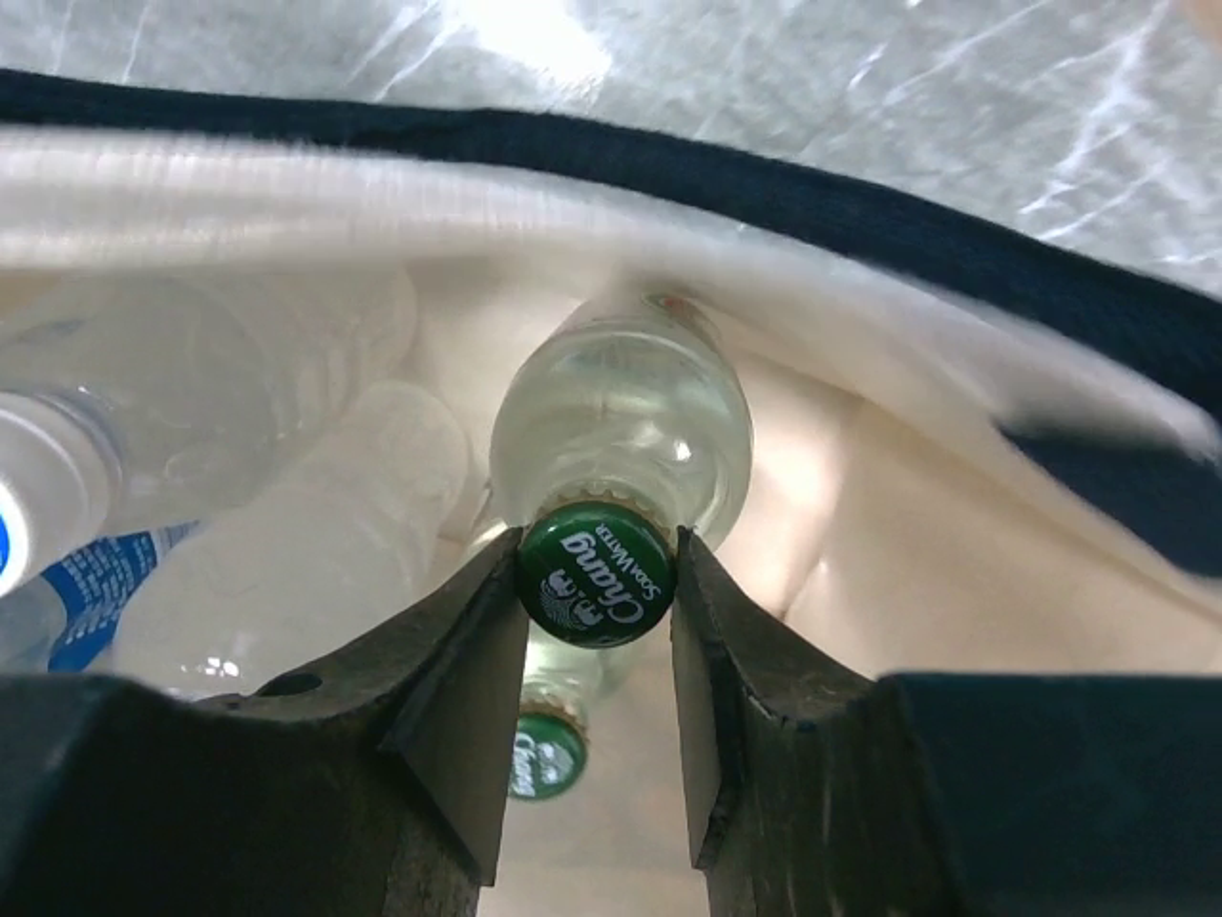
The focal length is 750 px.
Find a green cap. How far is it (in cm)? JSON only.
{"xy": [625, 572], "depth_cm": 11.6}
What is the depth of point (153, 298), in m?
0.160
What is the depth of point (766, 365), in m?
0.321
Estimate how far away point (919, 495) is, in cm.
25.8
